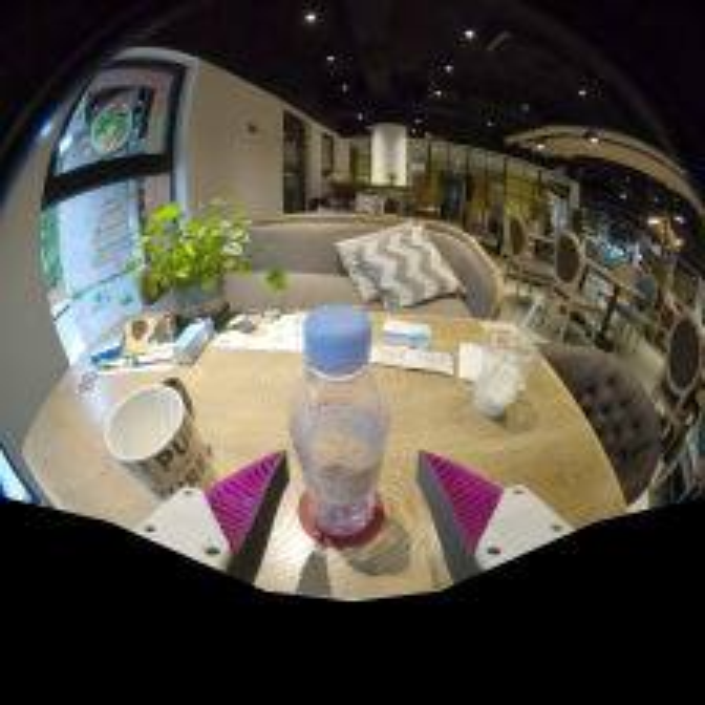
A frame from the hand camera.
Which of the white paper cup @ (x=149, y=432) or the green plant @ (x=193, y=247) is the shorter distance from the camera?

white paper cup

How much distance separates the camera from the zigzag cushion @ (x=401, y=262)? Report lengths in centimetres.

119.0

Tell me the distance from the camera to the grey sofa @ (x=316, y=259). Report lengths in centimetres.

144.9

Edge to edge, how wide is the blue cap @ (x=338, y=325)? Report lengths in centimetres.

2.8

What's the range from the camera to the pale wooden table @ (x=269, y=404)? Report lengths in centimetres.

38.4

